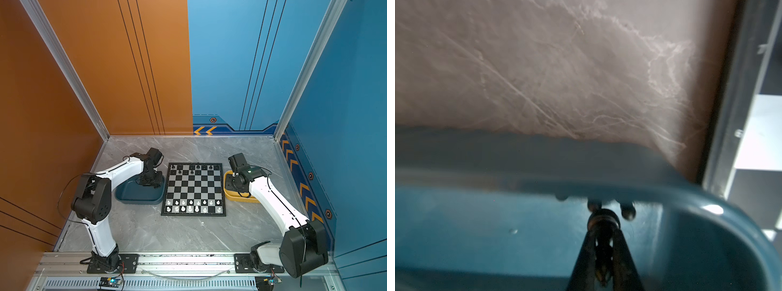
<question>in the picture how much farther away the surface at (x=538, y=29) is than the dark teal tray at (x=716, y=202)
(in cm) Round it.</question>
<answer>5 centimeters.</answer>
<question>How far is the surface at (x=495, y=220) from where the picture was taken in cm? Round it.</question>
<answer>14 centimeters.</answer>
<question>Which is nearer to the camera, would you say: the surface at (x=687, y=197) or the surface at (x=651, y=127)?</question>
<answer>The surface at (x=687, y=197).</answer>
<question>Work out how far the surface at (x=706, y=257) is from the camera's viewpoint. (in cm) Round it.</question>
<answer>8 centimeters.</answer>
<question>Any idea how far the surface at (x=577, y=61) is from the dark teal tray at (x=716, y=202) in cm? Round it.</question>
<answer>9 centimeters.</answer>
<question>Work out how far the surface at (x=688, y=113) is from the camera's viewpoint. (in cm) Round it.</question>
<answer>10 centimeters.</answer>
